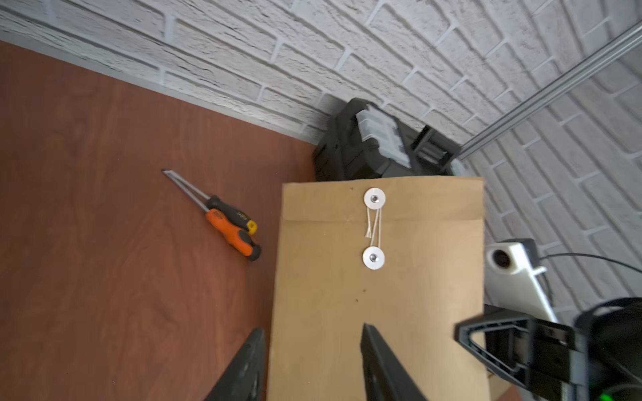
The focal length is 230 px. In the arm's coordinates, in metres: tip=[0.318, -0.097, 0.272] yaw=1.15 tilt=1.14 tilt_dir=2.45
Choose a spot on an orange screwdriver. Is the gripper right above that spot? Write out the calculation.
Orange screwdriver: at (226, 218)
Where the gripper would land: (210, 359)
Error right in the picture ≈ -0.024 m (measured in the arm's xy plane; from this camera angle, the point appears right of the landing spot)
Error up in the picture ≈ 0.180 m
Picture right, in the arm's axes = (cos(yaw), sin(yaw)) = (cos(1.15), sin(1.15)) = (0.408, 0.913)
Picture up, in the arm's axes = (-sin(yaw), cos(yaw)) = (-0.913, 0.408)
Move = error right × picture right + error up × picture up = -0.024 × (0.408, 0.913) + 0.180 × (-0.913, 0.408) = (-0.174, 0.052) m
Goal = tip + move = (0.318, -0.097) + (-0.174, 0.052) = (0.144, -0.045) m
Distance to move = √((-0.174)² + 0.052²) = 0.182 m
Lined up (within 0.02 m)? 0.182 ≥ 0.02, so no
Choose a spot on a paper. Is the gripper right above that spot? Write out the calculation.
Paper: at (424, 293)
Where the gripper would land: (210, 359)
Error right in the picture ≈ 0.155 m
Error up in the picture ≈ 0.048 m
Picture right, in the arm's axes = (cos(yaw), sin(yaw)) = (cos(1.15), sin(1.15)) = (0.408, 0.913)
Picture up, in the arm's axes = (-sin(yaw), cos(yaw)) = (-0.913, 0.408)
Move = error right × picture right + error up × picture up = 0.155 × (0.408, 0.913) + 0.048 × (-0.913, 0.408) = (0.019, 0.161) m
Goal = tip + move = (0.318, -0.097) + (0.019, 0.161) = (0.337, 0.064) m
Distance to move = √(0.019² + 0.161²) = 0.162 m
Lined up (within 0.02 m)? 0.162 ≥ 0.02, so no
